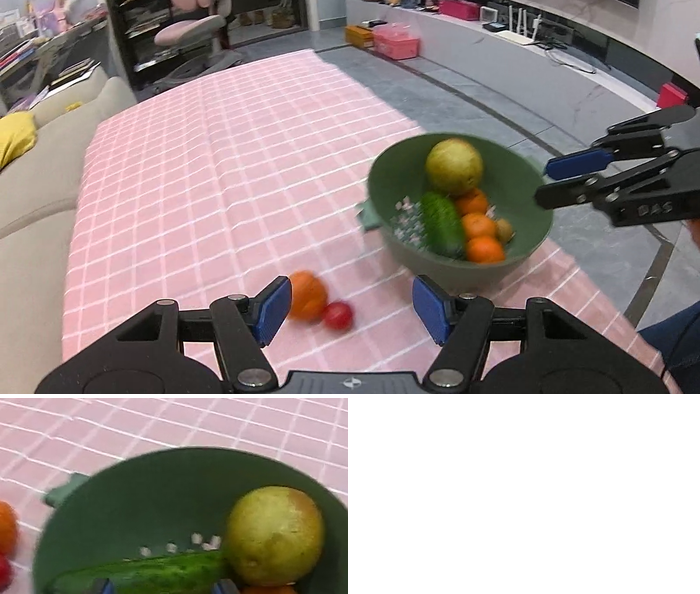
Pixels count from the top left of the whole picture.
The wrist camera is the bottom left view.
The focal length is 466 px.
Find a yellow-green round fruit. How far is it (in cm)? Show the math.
Pixel: (275, 537)
Edge pixels: (271, 587), (276, 486)
Apparent span = √((276 - 271)² + (587 - 486)²) = 101 px
Physical span ≈ 6.2 cm
Depth = focal length × physical span / apparent span = 466 × 6.2 / 101 = 28.6 cm
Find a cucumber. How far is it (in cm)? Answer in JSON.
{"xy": [147, 580], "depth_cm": 25.9}
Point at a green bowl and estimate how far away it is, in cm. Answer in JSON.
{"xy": [109, 490], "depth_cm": 31.7}
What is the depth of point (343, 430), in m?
0.490
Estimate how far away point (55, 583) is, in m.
0.238
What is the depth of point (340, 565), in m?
0.277
